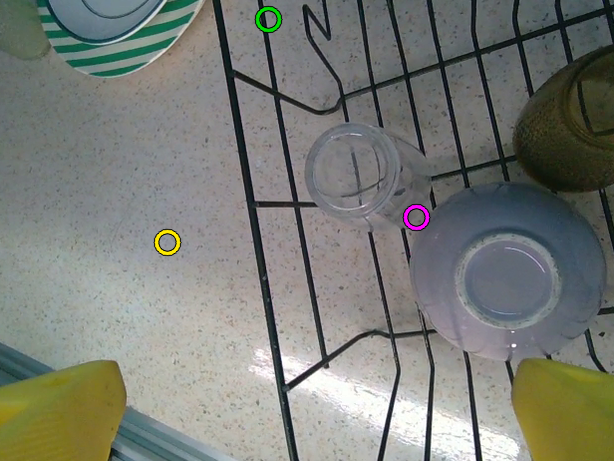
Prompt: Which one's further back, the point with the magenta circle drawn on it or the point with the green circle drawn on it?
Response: the point with the green circle drawn on it

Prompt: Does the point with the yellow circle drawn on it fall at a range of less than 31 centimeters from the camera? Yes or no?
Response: no

